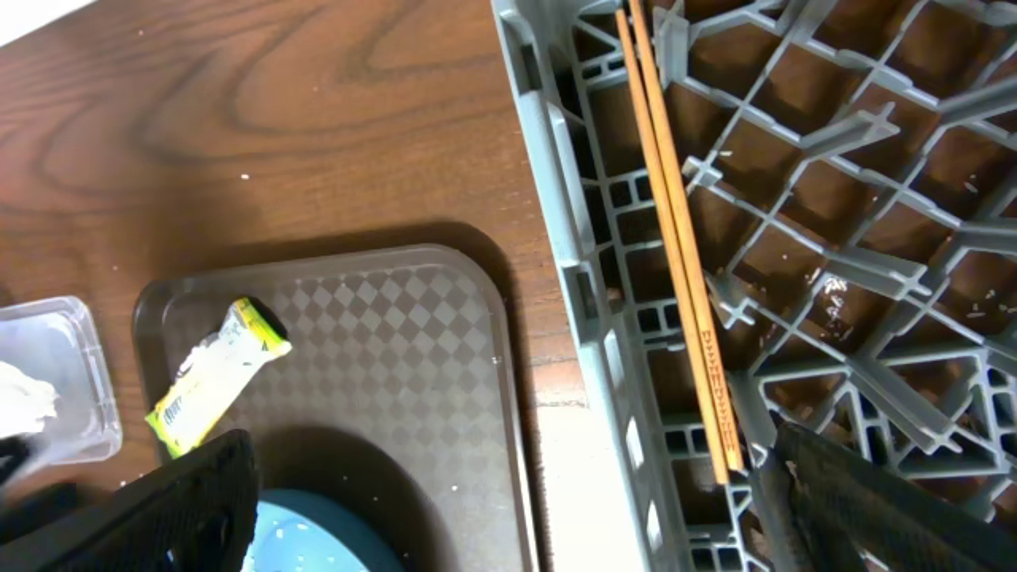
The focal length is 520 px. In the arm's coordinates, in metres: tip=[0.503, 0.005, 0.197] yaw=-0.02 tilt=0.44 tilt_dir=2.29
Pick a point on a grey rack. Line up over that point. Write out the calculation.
Grey rack: at (938, 434)
Spot straight below the gripper: (589, 347)
Offset right in the picture ≈ 0.113 m
Offset up in the picture ≈ -0.022 m
Picture right, in the arm's axes = (cos(yaw), sin(yaw)) = (cos(-0.02), sin(-0.02)) = (1.000, -0.020)
Picture up, in the arm's axes = (-sin(yaw), cos(yaw)) = (0.020, 1.000)
Move = offset right × picture right + offset up × picture up = 0.113 × (1.000, -0.020) + (-0.022) × (0.020, 1.000) = (0.113, -0.024) m
New position = tip + move = (0.503, 0.005) + (0.113, -0.024) = (0.616, -0.019) m
Length of the move = √(0.113² + (-0.024)²) = 0.116 m
Lined up to begin with (within 0.02 m)? 0.116 ≥ 0.02, so no
